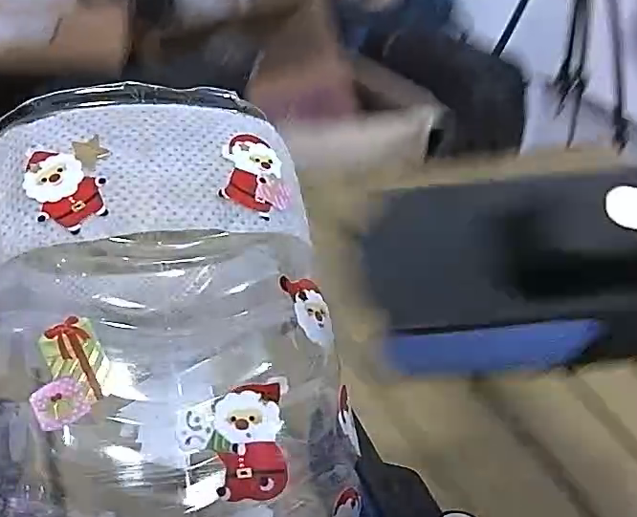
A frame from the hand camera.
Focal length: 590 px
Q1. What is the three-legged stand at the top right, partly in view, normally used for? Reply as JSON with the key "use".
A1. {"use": "holding a camera or other equipment steady"}

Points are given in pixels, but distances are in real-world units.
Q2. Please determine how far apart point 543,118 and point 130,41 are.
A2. 98.1 centimeters

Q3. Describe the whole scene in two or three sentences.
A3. A clear plastic container decorated with Santa and gift stickers fills the left side of the view, with a white dotted band around its upper part. To the right is a blurry black object with a blue strip along its lower edge, above a light brown slatted surface. The background is out of focus, with an open box and dark thin legs like those of a tripod near the top right.

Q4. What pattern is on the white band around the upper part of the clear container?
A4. It has a pattern of small dots or dimples.

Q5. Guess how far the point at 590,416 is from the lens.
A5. 32.1 centimeters

